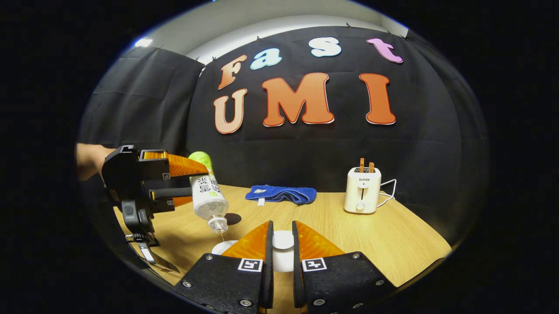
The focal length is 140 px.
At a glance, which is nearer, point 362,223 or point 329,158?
point 362,223

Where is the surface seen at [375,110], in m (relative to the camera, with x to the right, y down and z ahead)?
(0.392, -0.234, 0.444)

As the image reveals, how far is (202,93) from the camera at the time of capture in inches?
35.49

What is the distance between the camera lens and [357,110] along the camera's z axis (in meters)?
0.491

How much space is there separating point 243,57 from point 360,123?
941 mm

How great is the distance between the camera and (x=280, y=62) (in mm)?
620

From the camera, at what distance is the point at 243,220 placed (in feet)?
1.340

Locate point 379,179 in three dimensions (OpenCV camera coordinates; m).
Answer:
(0.287, 0.065, 0.331)

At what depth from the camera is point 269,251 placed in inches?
3.42

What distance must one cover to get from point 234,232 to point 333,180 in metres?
0.483

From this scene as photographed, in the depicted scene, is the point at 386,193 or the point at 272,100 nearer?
the point at 386,193

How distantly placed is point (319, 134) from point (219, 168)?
64.8 cm

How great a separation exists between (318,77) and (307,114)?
229 millimetres

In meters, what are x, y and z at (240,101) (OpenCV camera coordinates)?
(-0.240, -0.394, 0.738)

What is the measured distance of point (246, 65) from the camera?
713 mm

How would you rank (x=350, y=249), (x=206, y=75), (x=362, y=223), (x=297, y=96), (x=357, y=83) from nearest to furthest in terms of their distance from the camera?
(x=350, y=249) → (x=362, y=223) → (x=357, y=83) → (x=297, y=96) → (x=206, y=75)

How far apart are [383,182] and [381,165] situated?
8.6 centimetres

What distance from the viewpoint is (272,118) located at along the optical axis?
676 mm

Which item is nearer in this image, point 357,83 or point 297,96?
point 357,83

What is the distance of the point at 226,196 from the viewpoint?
640 mm

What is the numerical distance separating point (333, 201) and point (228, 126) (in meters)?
0.736

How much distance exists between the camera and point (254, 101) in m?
0.702

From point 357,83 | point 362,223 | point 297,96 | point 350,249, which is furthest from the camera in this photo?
point 297,96
